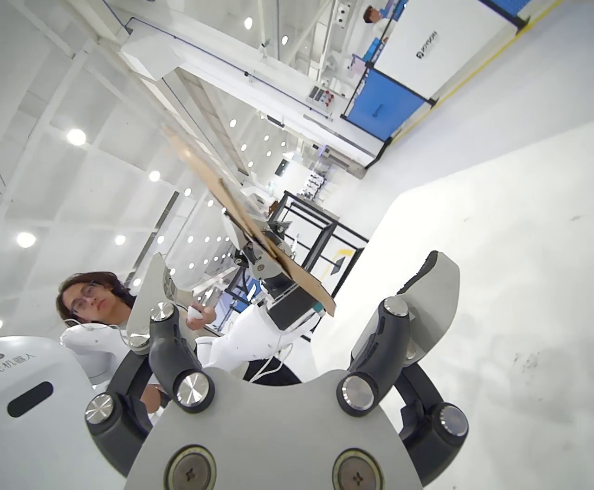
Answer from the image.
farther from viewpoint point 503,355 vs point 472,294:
point 472,294
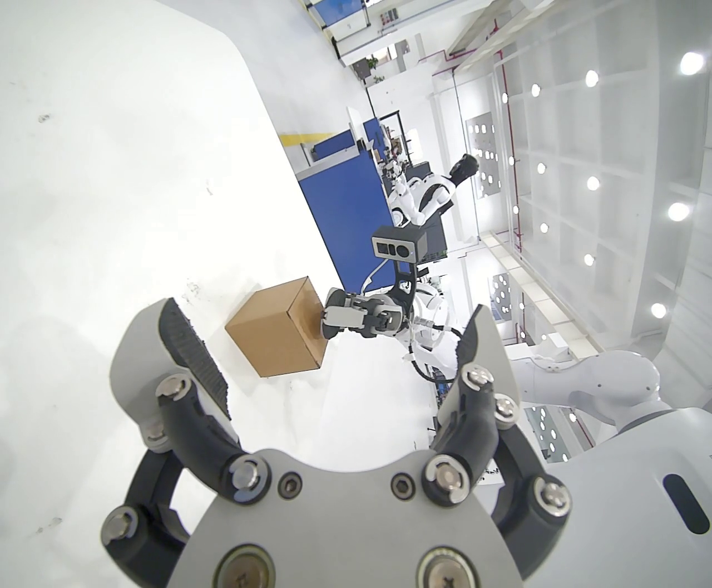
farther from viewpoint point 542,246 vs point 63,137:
point 542,246
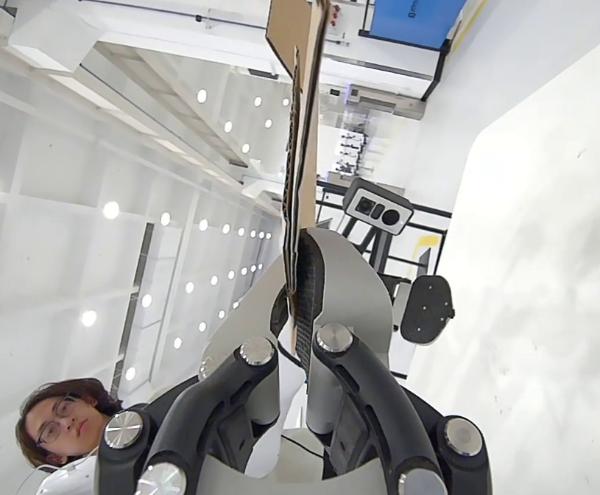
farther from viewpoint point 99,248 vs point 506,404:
point 99,248
